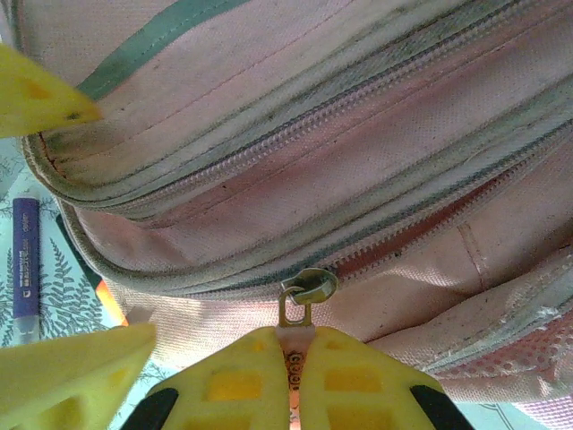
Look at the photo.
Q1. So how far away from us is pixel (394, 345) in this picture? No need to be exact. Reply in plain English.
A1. Looks like 10 centimetres.

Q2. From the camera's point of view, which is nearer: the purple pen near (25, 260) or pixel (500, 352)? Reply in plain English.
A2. Pixel (500, 352), it seems.

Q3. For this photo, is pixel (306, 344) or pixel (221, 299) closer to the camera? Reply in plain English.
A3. That would be pixel (306, 344).

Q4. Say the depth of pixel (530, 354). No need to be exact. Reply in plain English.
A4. 10 centimetres from the camera.

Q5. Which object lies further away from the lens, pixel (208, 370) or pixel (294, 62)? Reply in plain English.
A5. pixel (294, 62)

